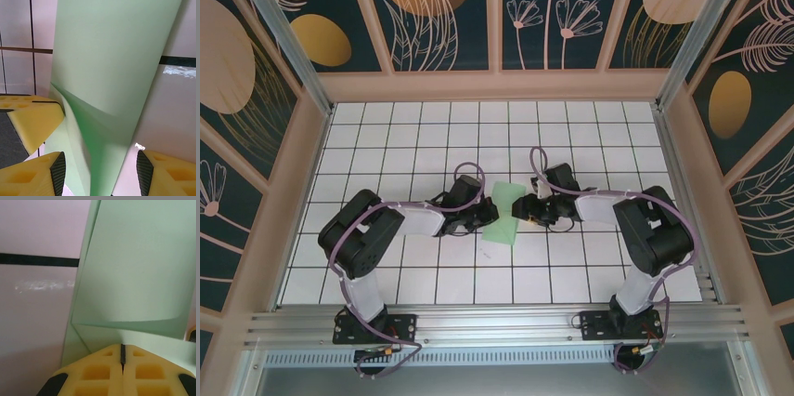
**How far do I shift left or right to line up with the paper @ <144, 260>? Answer in a sentence.**
The arm's lateral step to align the jaws with the paper @ <144, 260> is 13 mm right.

**Please tell me how far I should go up or down in the end effector's frame to center on the paper @ <144, 260>. Answer in a sentence.**
Aligning the fingers with the paper @ <144, 260>, as seen in the wrist camera, takes a vertical move of 39 mm up.

**how far in front of the tool tip is the paper @ <144, 260>, along the approach
Answer in a sentence.**
Moving straight along its axis, the tool tip reaches the level of the paper @ <144, 260> after 35 mm.

